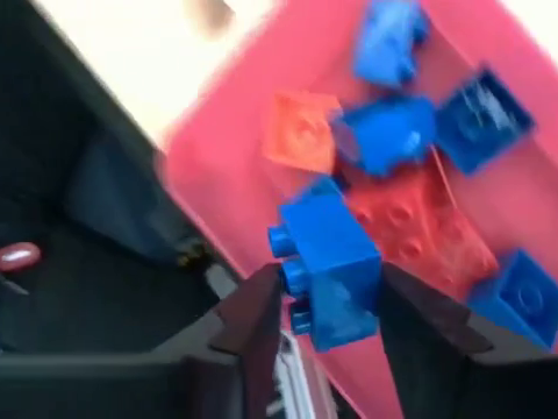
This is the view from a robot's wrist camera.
I'd like the distance from the camera to the point at (412, 321). Report lengths in m. A rough figure will do. 0.08 metres.
How far does the camera sit from the point at (185, 55)? Report lengths in m. A rough figure will do. 0.21 metres.
What's the distance to the point at (191, 57) from the camera position? Report lengths in m. A rough figure will do. 0.21 metres.
How far is the point at (9, 224) away from the point at (144, 160)? Report lengths in m. A rough figure will do. 0.53 metres.
What is the distance between the point at (191, 57) and the point at (412, 321), measured point to point? Report lengths in m. A rough figure will do. 0.19 metres.
I need to know if the point at (144, 160) is closer than 0.14 metres to the camera. Write 1 for yes and 0 for no. 0
Depth check: is the point at (9, 224) in front of the point at (323, 65) from the camera's point of view? Write 1 for yes and 0 for no. 0
Find the distance between the point at (398, 235) and the camera. Report lengths in m. A rough figure will do. 0.16 metres.
